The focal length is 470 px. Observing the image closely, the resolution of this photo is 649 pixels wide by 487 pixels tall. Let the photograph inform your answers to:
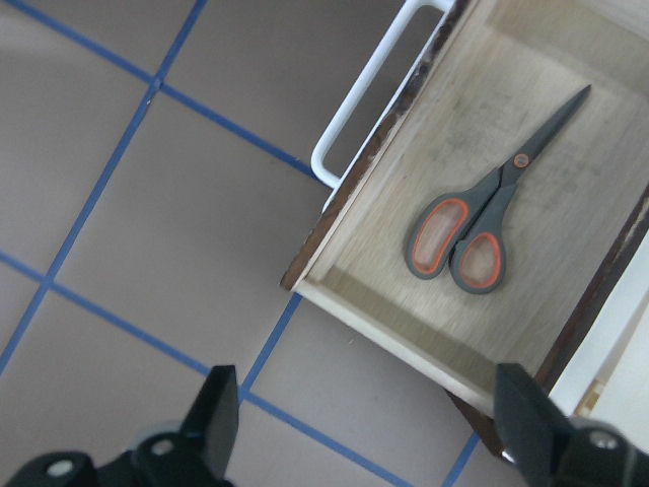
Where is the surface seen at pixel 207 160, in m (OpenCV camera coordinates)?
(-0.127, -0.085, 0.489)

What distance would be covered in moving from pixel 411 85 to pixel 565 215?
0.155 m

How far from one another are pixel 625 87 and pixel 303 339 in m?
0.357

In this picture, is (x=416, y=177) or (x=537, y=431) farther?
(x=416, y=177)

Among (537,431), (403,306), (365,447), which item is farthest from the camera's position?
(365,447)

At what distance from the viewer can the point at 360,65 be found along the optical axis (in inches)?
19.36

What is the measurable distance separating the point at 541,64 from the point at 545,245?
0.453 feet

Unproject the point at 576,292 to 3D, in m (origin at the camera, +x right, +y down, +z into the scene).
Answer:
(0.187, 0.038, 0.354)

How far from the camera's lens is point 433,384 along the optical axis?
482 mm

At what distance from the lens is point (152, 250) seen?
487 mm

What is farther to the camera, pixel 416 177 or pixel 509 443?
pixel 416 177

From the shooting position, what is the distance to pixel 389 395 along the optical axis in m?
0.483

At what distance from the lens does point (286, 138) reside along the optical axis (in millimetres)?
489

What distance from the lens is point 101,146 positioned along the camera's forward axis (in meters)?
0.490

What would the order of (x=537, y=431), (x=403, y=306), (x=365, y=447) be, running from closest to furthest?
(x=537, y=431) < (x=403, y=306) < (x=365, y=447)

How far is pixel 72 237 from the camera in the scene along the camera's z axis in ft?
1.604

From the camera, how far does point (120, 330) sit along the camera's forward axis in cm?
48.6

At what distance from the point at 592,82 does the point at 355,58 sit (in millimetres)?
231

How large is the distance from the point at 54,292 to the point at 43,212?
0.085 m

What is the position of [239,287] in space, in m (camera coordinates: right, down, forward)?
(-0.092, 0.047, 0.486)

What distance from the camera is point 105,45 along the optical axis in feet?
1.616

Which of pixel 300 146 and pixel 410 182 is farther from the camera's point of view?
pixel 300 146

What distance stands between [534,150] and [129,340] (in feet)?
1.384
